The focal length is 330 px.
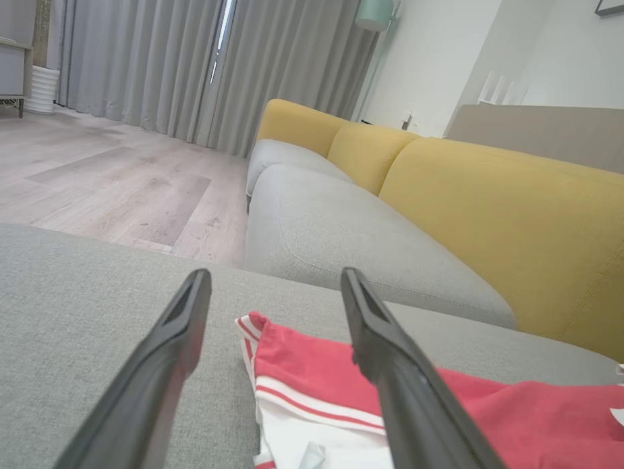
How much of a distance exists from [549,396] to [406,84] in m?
2.565

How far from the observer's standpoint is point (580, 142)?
1.146 m

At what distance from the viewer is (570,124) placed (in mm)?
1198

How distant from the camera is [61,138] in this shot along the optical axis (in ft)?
6.633

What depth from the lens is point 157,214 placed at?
140.3cm

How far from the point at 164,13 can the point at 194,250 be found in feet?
9.633

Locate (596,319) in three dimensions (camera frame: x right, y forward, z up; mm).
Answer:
(574, 704, -172)

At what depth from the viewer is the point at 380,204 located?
4.247 ft

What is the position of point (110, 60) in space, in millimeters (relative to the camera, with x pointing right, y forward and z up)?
(-1961, 3040, 1705)

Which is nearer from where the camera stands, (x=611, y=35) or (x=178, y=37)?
(x=611, y=35)

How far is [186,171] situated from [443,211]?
1.708 meters

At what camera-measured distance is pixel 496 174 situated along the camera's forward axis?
1030 millimetres

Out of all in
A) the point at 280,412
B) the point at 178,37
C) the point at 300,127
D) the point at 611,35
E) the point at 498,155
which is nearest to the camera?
the point at 280,412

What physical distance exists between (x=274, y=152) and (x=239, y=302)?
1727 millimetres

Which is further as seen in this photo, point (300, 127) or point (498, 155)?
point (300, 127)

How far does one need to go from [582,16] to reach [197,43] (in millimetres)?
2925

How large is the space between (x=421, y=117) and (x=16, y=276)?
7.406ft

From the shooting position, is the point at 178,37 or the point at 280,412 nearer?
the point at 280,412

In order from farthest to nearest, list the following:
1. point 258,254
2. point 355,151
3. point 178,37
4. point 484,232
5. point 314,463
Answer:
point 178,37 → point 355,151 → point 484,232 → point 258,254 → point 314,463

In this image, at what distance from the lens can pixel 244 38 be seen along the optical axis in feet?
10.499

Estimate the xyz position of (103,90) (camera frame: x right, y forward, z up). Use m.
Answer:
(-2.077, 3.103, 1.444)

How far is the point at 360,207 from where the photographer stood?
106.8cm

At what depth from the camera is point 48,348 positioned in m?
0.197
